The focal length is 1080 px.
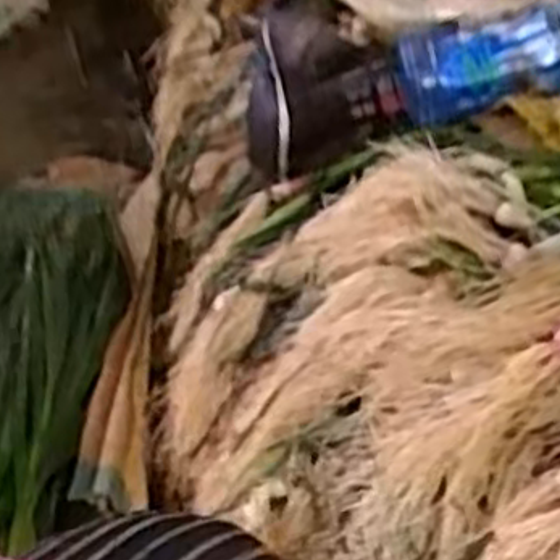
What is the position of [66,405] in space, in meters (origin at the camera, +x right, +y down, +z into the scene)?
(-0.208, 0.123, 1.040)

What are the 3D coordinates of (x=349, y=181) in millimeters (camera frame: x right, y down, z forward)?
(52, -74, 820)

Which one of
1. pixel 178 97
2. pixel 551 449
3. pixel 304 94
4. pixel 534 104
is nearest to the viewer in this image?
pixel 551 449

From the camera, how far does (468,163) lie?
71.7 centimetres

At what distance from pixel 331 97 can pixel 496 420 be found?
1.304ft

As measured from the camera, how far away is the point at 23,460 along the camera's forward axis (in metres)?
0.917

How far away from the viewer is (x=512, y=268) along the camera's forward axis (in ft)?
2.137

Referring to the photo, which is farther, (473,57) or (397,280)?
(473,57)

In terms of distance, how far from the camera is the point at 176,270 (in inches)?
38.16

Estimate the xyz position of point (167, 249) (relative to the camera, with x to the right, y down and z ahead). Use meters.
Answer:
(-0.105, -0.029, 1.002)

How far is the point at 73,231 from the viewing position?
1.211 m

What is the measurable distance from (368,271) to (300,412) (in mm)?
101

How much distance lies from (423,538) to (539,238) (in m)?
0.212

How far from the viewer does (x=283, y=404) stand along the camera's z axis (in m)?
0.710

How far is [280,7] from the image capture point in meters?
0.865

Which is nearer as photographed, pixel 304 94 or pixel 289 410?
pixel 289 410

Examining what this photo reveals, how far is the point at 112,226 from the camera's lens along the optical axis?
47.27 inches

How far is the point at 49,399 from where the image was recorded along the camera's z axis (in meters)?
1.057

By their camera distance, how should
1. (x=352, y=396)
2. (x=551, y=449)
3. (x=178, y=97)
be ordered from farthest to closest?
1. (x=178, y=97)
2. (x=352, y=396)
3. (x=551, y=449)

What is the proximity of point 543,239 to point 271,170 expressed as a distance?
27.9 cm

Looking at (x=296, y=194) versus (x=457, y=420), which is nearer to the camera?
(x=457, y=420)

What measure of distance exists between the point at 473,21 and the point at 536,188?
0.523ft

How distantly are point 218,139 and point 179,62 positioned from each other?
0.472 ft
